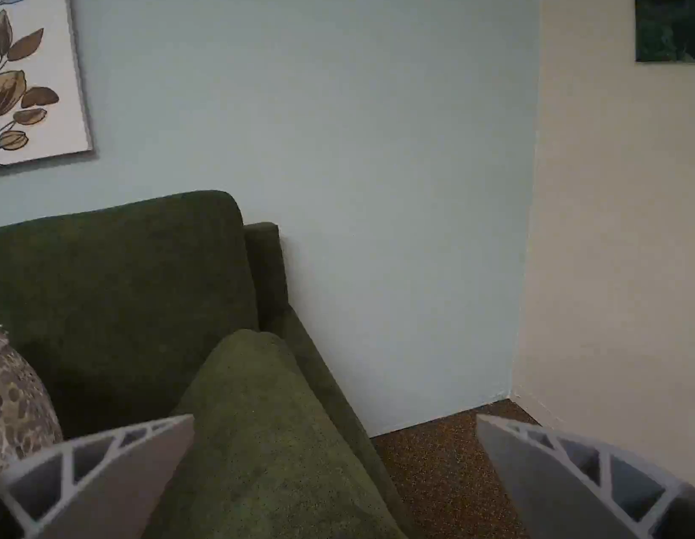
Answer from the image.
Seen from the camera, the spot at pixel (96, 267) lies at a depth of 62 cm.
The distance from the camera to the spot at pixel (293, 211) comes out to 109 cm.
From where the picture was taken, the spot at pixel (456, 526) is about 107 cm away.
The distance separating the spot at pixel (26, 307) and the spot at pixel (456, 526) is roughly 116 cm.
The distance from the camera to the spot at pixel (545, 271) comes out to 129 cm.
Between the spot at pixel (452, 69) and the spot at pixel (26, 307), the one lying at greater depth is the spot at pixel (452, 69).
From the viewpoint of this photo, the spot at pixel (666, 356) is 92 cm away.
